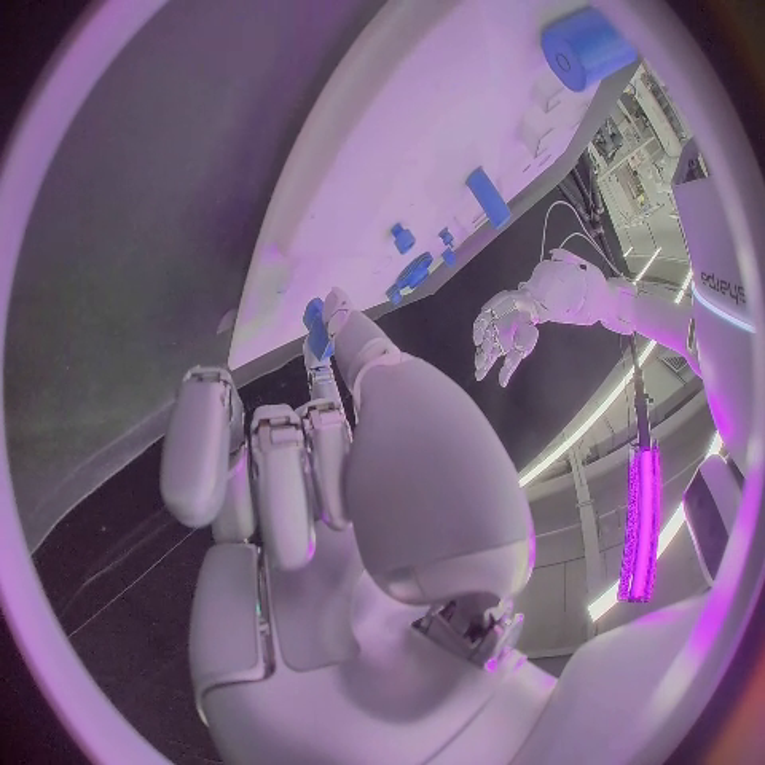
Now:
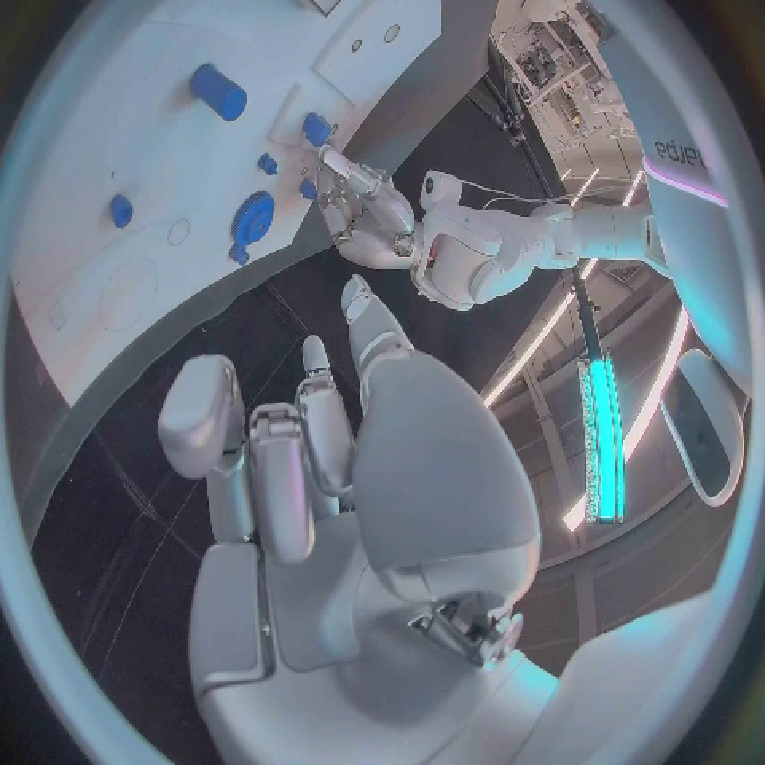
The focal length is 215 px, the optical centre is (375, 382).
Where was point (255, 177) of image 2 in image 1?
[432, 242]
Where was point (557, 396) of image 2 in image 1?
[598, 484]
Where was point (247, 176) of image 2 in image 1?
[429, 239]
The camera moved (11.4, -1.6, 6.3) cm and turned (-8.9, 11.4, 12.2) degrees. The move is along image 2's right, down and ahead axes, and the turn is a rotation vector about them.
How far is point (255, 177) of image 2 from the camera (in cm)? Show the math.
In image 1: (432, 242)
Lens distortion: too large to triangulate
Depth by eye ~ 16.5 cm
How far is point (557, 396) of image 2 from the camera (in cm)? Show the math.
In image 1: (598, 484)
Lens distortion: too large to triangulate
Depth by eye ~ 224.3 cm
